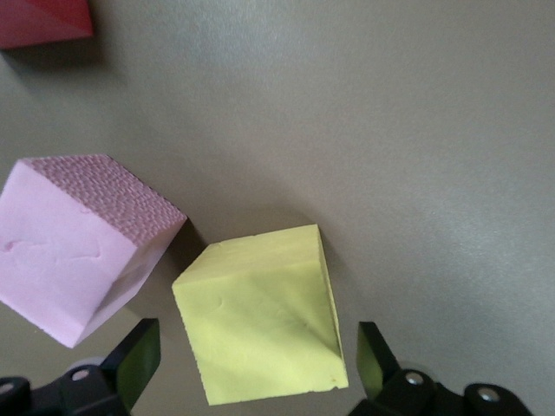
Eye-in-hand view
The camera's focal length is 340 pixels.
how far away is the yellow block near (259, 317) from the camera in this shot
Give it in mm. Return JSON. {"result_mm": 139}
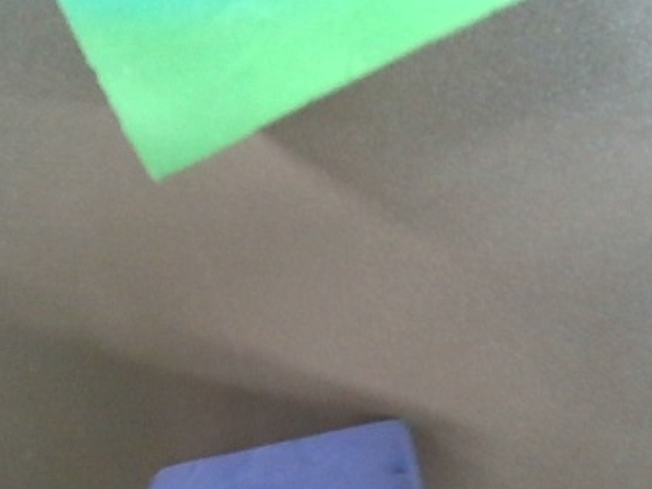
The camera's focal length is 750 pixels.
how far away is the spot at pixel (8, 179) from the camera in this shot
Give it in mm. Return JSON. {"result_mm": 153}
